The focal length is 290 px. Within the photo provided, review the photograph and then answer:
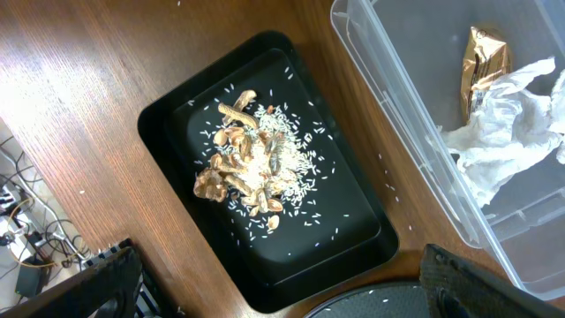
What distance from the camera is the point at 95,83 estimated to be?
34.2 cm

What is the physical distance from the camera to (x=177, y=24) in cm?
32.1

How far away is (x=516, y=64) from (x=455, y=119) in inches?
3.08

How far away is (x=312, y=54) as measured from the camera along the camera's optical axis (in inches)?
12.33

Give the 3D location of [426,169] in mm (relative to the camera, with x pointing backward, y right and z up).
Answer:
(-323, 162, -11)

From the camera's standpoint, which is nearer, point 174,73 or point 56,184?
point 174,73

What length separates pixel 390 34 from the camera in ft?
0.983

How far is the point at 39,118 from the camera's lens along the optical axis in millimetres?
357

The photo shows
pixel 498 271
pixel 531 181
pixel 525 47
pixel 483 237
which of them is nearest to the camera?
pixel 483 237

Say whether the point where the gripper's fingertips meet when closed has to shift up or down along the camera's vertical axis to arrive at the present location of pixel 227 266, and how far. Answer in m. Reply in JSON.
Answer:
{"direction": "down", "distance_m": 0.092}

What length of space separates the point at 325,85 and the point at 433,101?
0.118m

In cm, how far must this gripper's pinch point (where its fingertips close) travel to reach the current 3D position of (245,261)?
29.1

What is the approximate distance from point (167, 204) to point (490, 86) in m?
0.377

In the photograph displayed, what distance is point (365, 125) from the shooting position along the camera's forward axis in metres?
0.322

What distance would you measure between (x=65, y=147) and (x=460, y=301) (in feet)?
1.427

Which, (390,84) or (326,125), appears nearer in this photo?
(390,84)

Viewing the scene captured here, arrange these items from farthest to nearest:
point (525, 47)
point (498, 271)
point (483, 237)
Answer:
1. point (498, 271)
2. point (525, 47)
3. point (483, 237)

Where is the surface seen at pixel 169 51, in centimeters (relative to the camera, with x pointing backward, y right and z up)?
(-32.7, -13.0, 12.4)

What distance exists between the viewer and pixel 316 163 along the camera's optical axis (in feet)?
1.092

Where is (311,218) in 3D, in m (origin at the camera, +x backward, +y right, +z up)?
(-0.347, 0.034, -0.071)

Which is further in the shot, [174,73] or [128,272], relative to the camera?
[174,73]

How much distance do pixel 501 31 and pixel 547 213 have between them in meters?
0.205

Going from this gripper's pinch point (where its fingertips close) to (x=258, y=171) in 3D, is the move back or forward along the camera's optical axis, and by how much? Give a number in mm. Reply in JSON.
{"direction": "forward", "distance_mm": 236}

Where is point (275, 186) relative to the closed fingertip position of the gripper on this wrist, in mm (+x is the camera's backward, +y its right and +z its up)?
(-242, -8, 2)

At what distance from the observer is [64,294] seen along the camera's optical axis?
64mm

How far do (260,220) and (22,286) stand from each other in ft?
5.126

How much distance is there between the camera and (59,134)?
1.177ft
